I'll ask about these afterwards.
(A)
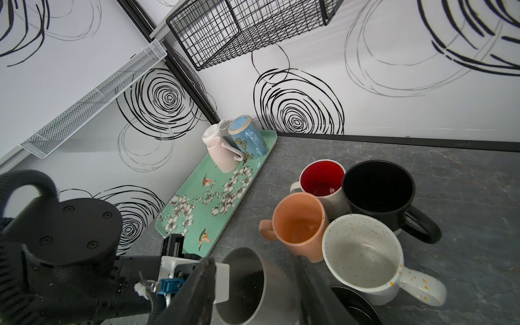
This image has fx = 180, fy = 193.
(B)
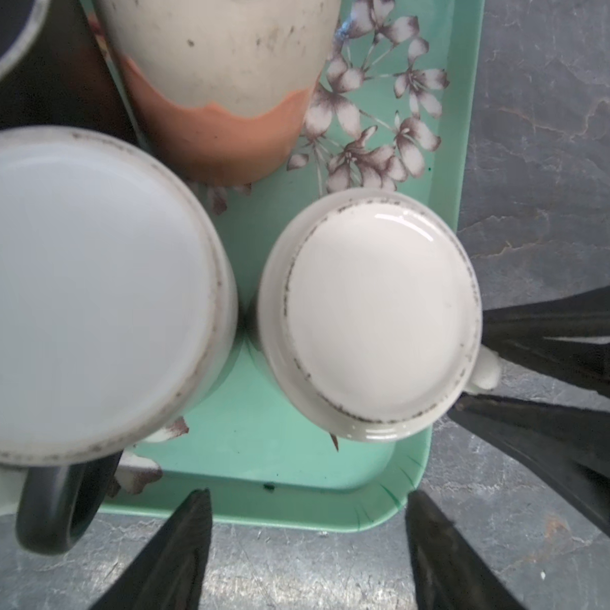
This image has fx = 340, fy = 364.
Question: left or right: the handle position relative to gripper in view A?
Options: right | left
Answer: right

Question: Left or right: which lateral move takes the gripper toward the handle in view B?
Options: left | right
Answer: left

